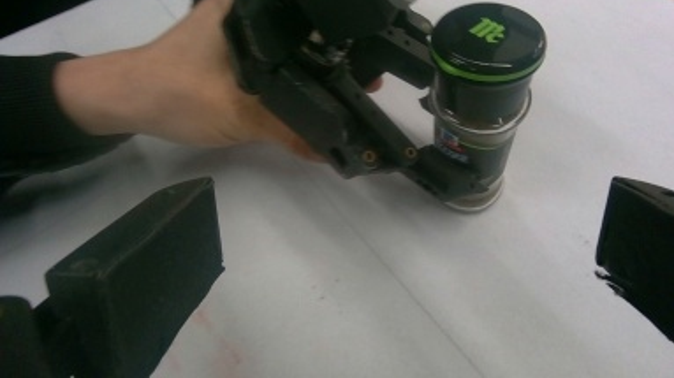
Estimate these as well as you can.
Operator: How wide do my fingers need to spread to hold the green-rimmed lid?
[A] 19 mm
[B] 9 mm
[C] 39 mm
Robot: C
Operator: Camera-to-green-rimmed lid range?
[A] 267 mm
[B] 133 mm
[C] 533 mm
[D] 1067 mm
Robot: B
